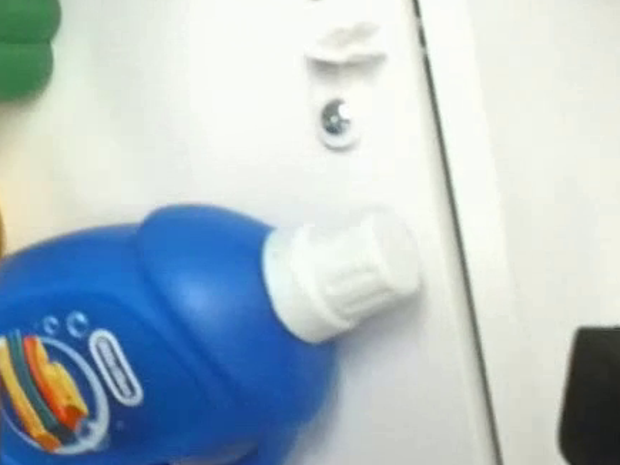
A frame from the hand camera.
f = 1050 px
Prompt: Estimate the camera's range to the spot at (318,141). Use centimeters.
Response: 24.2 cm.

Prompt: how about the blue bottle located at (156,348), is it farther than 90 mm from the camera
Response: Yep.

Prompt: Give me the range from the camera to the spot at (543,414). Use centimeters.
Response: 23.8 cm.

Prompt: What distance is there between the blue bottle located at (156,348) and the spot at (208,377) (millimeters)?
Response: 12 mm.

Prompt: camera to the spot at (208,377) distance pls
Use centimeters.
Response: 21.6 cm.

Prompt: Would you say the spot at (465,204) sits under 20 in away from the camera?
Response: Yep.

